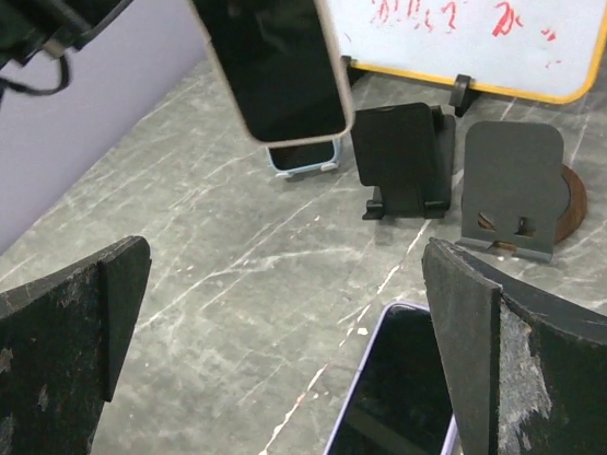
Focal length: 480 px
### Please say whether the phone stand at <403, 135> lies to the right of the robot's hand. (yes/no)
Yes

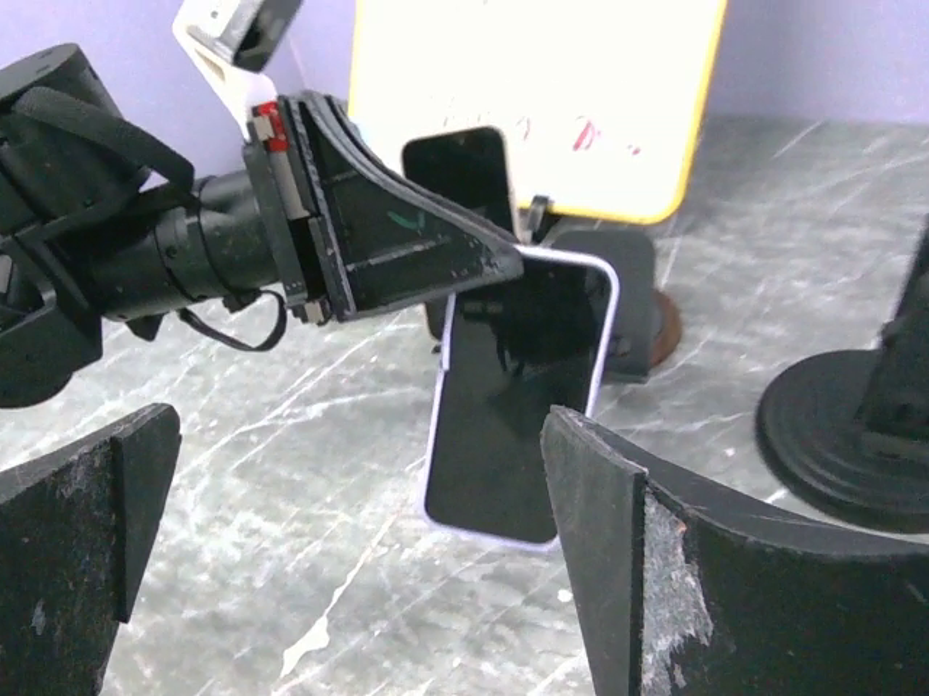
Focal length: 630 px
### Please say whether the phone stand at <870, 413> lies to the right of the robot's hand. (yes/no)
Yes

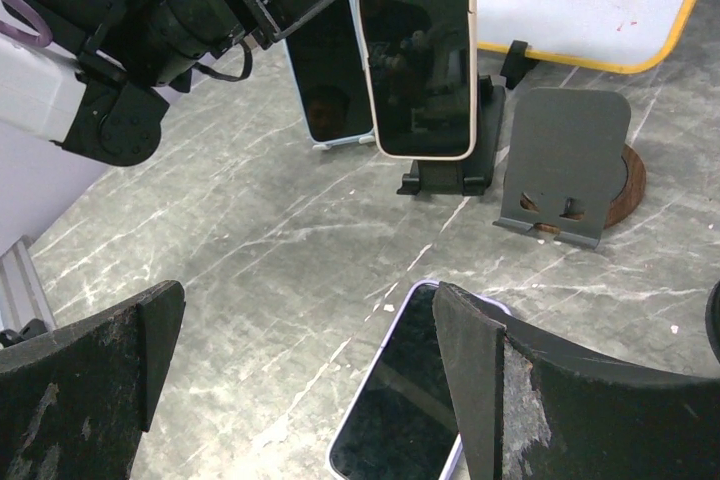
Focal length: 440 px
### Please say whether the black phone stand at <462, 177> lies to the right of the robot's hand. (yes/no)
Yes

